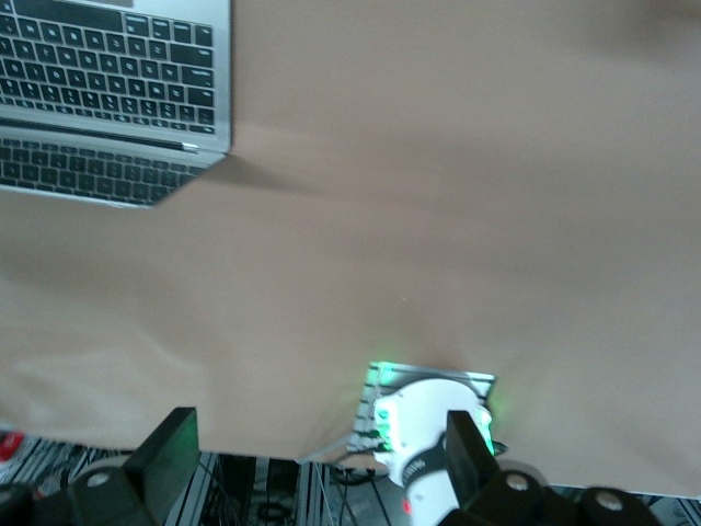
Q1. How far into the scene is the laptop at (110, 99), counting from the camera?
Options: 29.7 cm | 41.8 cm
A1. 41.8 cm

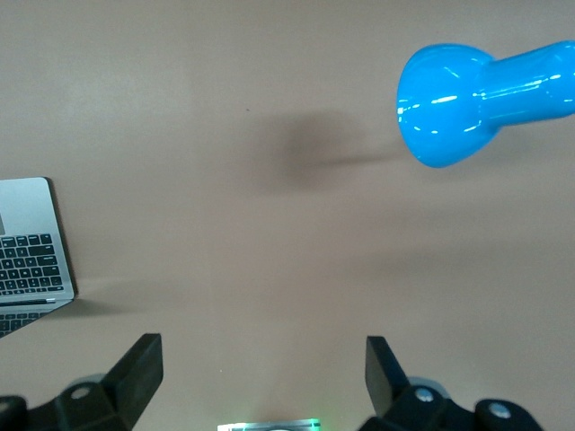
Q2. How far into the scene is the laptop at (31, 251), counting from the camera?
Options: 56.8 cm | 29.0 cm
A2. 56.8 cm

